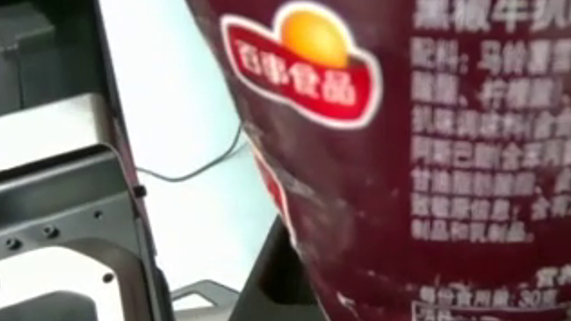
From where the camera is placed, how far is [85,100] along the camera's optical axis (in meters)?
0.48

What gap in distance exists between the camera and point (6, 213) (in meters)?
0.46

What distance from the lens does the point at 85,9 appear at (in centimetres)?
54.0

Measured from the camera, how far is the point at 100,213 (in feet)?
1.53

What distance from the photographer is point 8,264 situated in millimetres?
438

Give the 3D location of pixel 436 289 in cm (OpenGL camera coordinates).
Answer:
(1.6, -1.3, -6.0)

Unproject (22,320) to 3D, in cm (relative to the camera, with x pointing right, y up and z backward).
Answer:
(-16.7, -10.4, -41.9)

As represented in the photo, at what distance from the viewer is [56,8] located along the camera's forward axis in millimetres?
539

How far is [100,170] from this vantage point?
46.5cm

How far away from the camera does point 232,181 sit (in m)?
1.30
